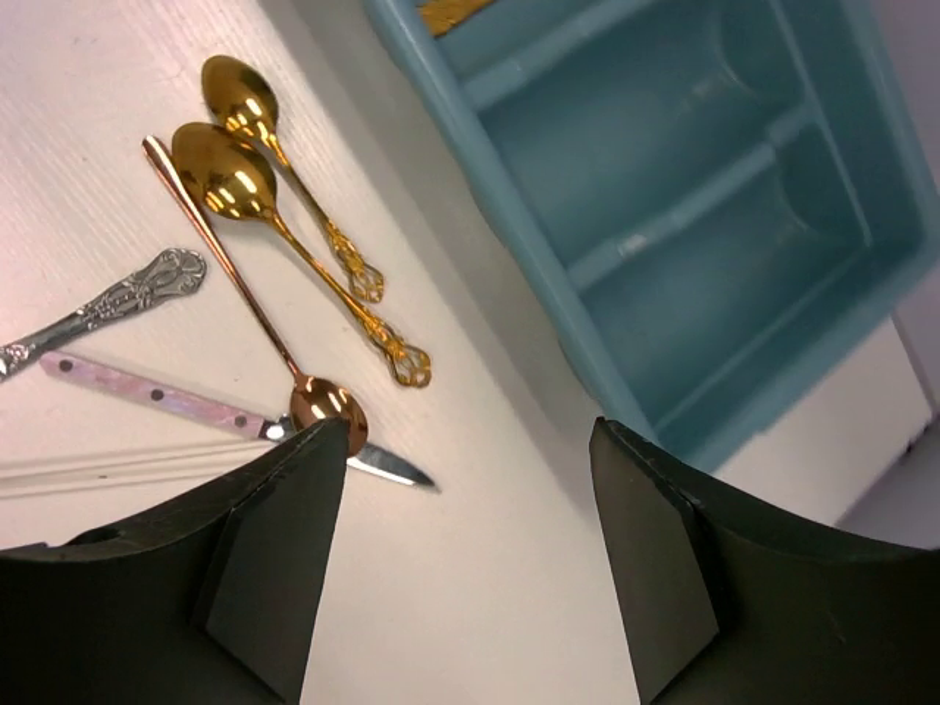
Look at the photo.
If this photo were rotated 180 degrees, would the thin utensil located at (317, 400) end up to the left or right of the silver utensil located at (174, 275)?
left
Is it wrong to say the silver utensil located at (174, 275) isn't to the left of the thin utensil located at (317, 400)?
yes
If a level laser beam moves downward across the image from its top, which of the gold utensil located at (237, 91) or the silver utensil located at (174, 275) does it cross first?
the gold utensil
